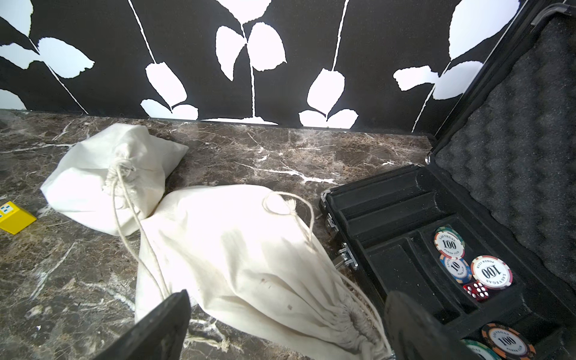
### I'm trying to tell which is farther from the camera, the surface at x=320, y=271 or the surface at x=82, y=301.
The surface at x=82, y=301 is the farther one.

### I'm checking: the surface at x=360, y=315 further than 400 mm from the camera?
no

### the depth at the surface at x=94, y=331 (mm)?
Depth: 234 mm.

